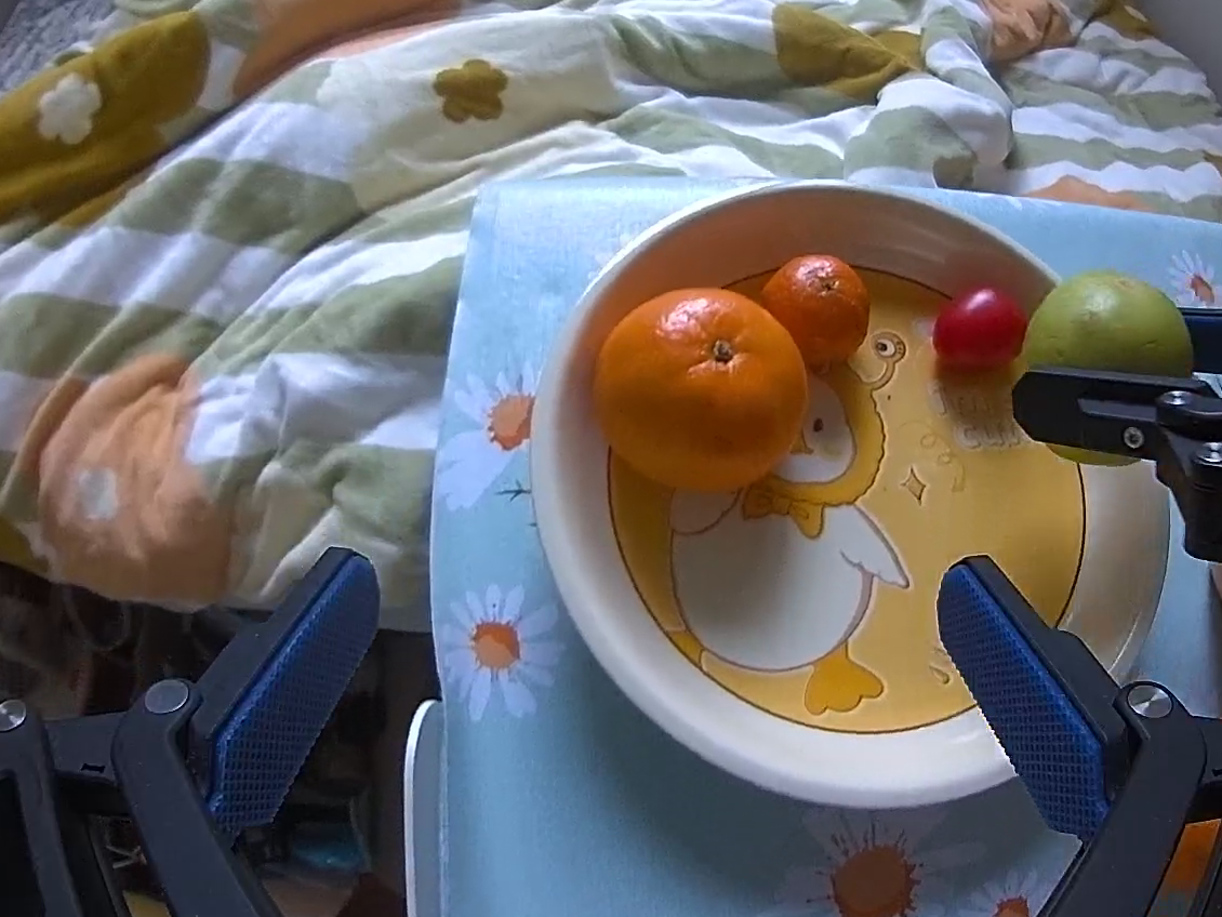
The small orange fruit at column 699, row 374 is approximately 5.7 centimetres in width.
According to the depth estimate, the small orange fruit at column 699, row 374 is 16.7 centimetres from the camera.
